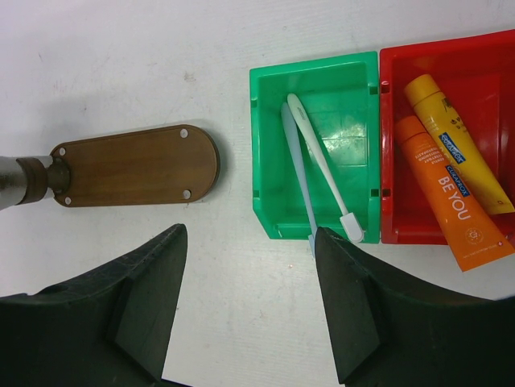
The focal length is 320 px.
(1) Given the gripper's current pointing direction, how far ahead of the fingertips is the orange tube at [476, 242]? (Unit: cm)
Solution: ~5.9 cm.
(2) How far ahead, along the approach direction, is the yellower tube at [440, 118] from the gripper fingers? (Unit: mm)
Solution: ~161 mm.
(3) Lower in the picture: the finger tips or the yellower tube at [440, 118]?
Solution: The finger tips.
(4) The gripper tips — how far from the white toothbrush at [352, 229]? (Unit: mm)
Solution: ~177 mm.
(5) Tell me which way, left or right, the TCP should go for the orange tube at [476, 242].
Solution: Right.
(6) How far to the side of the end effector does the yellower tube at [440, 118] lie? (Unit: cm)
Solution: Right 17.7 cm.
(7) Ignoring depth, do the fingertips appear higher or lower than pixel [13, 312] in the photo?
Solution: Higher.
